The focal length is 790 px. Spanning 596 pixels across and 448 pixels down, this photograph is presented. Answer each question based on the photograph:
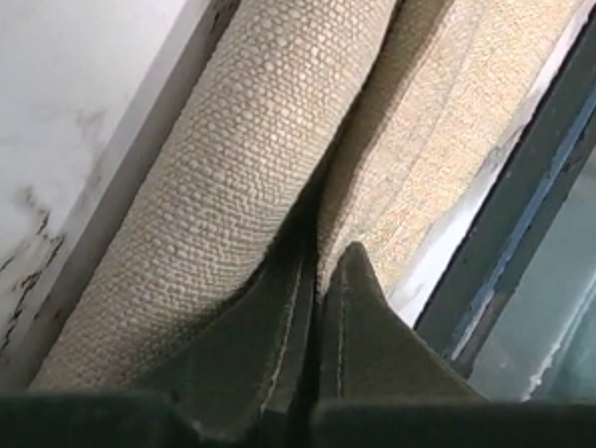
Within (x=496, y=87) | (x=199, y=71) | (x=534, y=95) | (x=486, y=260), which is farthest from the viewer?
(x=486, y=260)

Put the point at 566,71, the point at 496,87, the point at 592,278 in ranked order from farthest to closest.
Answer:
the point at 592,278 > the point at 566,71 > the point at 496,87

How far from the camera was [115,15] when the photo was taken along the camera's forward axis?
0.291 ft

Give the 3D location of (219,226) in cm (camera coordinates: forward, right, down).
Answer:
(10.6, -1.0, 0.0)

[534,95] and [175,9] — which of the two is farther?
[534,95]

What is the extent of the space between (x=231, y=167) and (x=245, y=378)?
3.2cm

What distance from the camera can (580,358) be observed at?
0.951 metres

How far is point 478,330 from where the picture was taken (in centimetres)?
36.7

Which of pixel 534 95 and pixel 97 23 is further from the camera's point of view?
pixel 534 95

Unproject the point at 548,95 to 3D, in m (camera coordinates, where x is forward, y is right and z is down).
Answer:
(0.287, 0.095, -0.048)

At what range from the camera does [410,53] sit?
124mm

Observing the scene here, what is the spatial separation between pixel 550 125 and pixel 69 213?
9.79 inches

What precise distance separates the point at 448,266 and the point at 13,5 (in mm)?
228

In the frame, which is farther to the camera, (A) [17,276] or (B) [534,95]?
(B) [534,95]

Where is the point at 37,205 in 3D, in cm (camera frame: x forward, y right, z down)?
(9.5, -3.0, -0.2)

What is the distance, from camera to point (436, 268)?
26.3 cm

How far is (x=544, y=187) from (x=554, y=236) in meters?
0.098

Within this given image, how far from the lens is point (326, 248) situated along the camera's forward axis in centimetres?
12.7

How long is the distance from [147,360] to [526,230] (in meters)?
0.270

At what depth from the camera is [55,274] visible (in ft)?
0.341

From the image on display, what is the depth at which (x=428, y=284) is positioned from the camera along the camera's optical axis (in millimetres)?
267

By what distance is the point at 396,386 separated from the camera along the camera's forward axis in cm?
7.9

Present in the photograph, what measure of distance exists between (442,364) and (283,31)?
47mm
